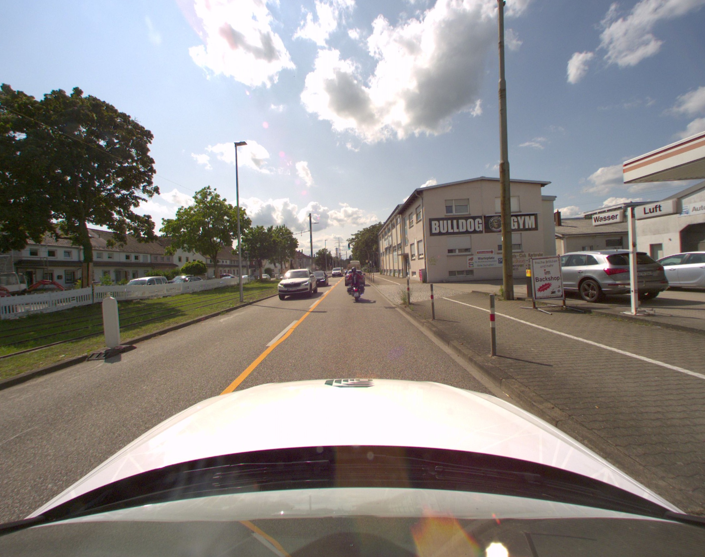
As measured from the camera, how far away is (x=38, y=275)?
30.0 m

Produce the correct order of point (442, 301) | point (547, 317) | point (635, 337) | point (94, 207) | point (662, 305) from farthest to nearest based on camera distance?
point (94, 207) > point (442, 301) > point (662, 305) > point (547, 317) > point (635, 337)

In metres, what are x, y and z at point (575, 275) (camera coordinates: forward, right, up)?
(10.18, 7.60, 0.10)

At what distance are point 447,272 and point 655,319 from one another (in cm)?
1765

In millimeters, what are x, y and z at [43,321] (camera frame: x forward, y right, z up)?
(12138, -13094, -1803)

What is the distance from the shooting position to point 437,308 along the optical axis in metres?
9.91

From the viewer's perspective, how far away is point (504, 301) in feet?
34.4

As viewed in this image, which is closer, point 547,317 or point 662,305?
point 547,317

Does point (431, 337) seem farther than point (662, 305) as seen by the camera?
No

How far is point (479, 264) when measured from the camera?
2363 centimetres

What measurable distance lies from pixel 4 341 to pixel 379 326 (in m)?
10.6

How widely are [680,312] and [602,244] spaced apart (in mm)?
46583

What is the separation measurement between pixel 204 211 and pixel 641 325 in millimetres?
32311

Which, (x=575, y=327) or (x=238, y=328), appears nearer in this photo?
(x=575, y=327)

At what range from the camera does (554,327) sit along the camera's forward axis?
6.43 m

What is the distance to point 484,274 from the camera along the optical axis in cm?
2371

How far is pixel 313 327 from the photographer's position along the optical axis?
7.87 metres

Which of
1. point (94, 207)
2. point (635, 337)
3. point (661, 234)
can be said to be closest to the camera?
point (635, 337)

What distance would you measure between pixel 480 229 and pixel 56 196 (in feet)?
90.0

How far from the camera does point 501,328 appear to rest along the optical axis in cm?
650

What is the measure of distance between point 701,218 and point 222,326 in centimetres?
2898

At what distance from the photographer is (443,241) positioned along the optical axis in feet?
77.4

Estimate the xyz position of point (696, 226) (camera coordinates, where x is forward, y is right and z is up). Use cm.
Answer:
(2018, 2305, 349)
